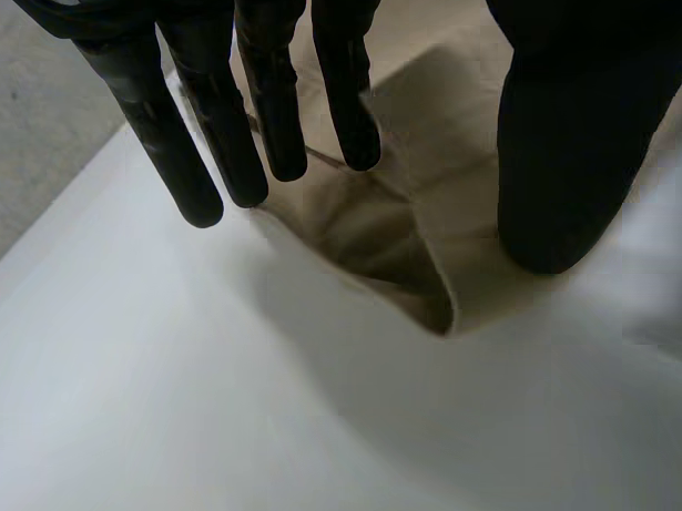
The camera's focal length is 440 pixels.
> Of the surface at (82,433) and the surface at (12,206), which is a longer way from the camera?
surface at (12,206)
> Which sits closer to the camera, the surface at (0,206) or the surface at (538,486), in this frame?
surface at (538,486)
> Work out how far the surface at (149,241) is from the camera's viewpoint. Report lengths in centimetres. Just the number.
28.4
> The surface at (620,480) — depth? Report lengths in centimetres. Just the number.
8.6
> Distance of the surface at (436,429) from the lens? Report lengths in centimetres. Just the number.
11.1
